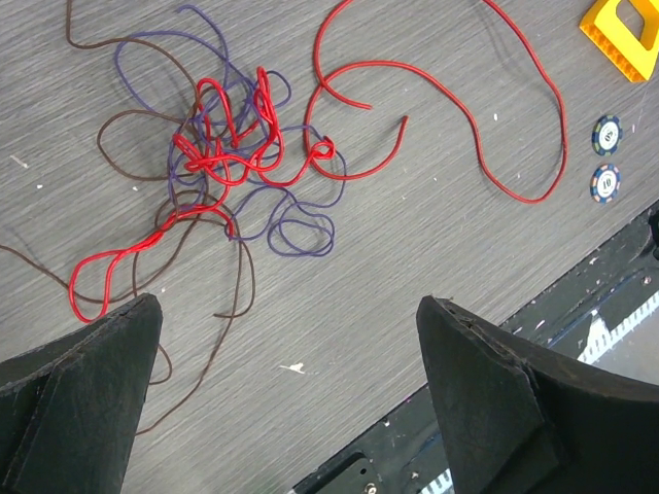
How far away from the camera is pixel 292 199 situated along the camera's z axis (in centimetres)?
33.6

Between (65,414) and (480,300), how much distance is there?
40.6 cm

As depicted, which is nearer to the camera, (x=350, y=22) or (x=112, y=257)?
(x=112, y=257)

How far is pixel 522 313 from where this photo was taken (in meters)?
0.465

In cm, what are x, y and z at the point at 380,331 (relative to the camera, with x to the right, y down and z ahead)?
(4.4, 7.5, 39.6)

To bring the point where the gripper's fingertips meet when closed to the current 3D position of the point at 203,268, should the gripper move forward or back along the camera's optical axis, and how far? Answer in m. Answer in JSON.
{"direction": "forward", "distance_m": 0.169}

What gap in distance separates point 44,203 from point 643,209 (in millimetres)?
582

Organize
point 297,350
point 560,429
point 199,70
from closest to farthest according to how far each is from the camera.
1. point 560,429
2. point 199,70
3. point 297,350

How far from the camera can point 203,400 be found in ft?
1.112

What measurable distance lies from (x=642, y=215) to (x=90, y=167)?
1.825 feet

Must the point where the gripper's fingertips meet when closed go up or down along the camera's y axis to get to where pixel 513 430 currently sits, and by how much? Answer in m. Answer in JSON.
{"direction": "down", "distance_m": 0.017}

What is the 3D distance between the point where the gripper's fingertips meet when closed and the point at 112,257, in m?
0.196

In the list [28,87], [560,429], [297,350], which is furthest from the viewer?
[297,350]

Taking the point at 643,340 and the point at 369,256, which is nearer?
the point at 369,256

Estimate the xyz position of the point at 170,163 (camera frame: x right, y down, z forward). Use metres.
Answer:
(-0.107, -0.056, 0.293)

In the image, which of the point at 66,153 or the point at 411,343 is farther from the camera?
the point at 411,343

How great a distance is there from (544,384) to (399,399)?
363 millimetres

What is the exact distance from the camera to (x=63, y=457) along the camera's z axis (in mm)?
81

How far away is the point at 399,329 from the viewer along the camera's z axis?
0.404m

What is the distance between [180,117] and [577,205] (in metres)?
0.395

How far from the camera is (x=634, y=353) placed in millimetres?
557

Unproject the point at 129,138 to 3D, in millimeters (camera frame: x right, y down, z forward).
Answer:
(-130, -70, 281)

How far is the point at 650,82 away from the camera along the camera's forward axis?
47.5 cm

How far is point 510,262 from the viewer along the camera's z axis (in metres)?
0.444

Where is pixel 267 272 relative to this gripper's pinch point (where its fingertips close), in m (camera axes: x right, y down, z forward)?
(-0.036, 0.001, 0.191)

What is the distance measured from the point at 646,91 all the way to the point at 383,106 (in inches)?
12.34

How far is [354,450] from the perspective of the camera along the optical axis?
41.1 centimetres
